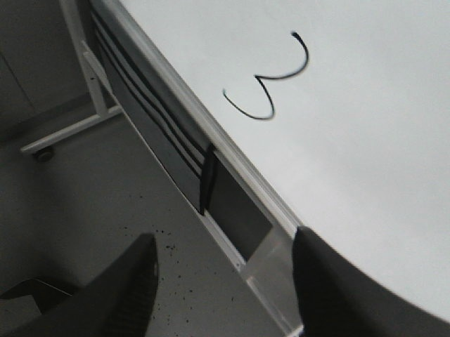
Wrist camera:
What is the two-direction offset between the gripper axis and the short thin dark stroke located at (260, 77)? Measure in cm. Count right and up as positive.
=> (3.3, 3.2)
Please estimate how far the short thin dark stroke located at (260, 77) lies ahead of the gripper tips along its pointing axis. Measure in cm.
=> 22.4
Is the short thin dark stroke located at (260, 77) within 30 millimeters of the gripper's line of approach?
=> No
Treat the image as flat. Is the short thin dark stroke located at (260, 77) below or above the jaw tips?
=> Above
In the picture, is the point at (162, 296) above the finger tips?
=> No
